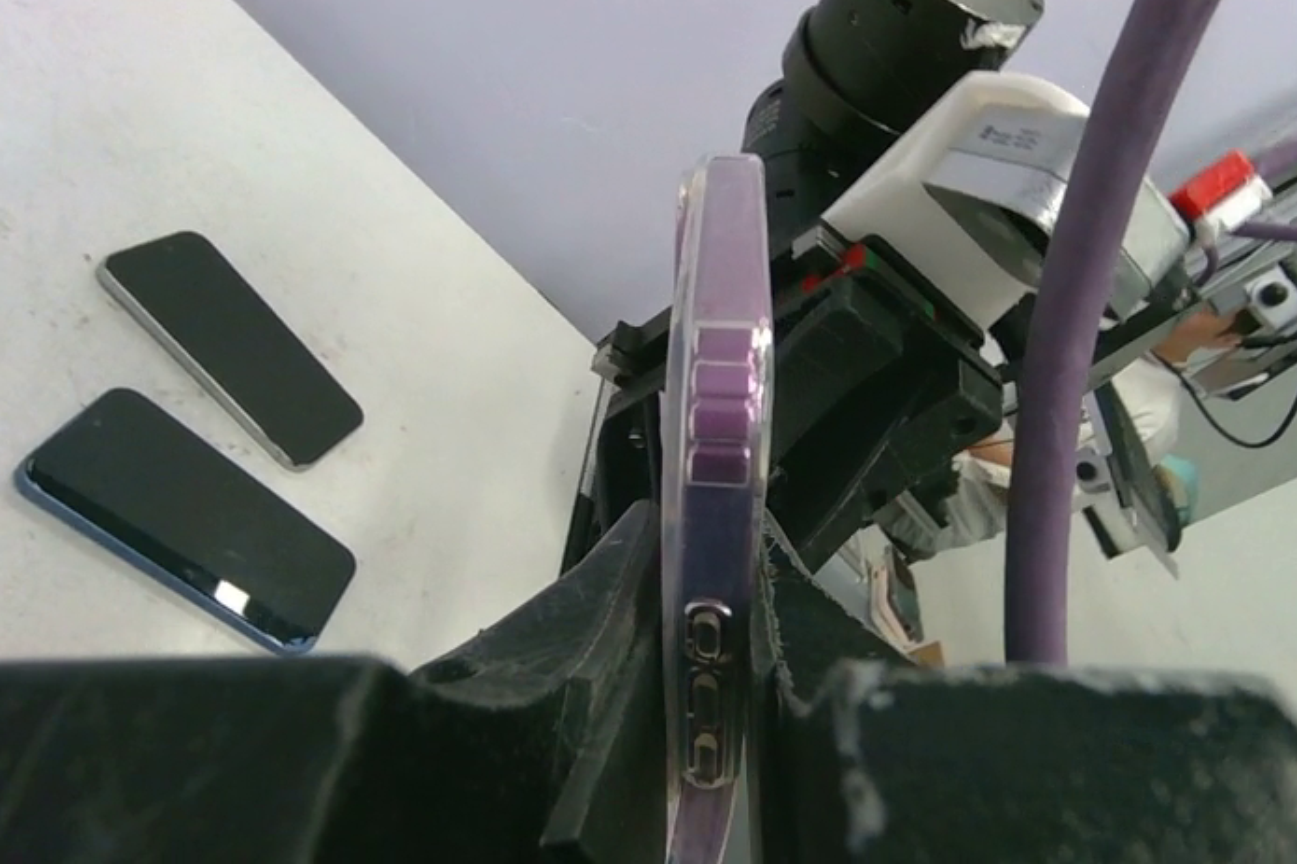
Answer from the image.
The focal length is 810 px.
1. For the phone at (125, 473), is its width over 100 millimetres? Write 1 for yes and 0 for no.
0
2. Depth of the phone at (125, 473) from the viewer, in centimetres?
Its depth is about 36.6 centimetres.
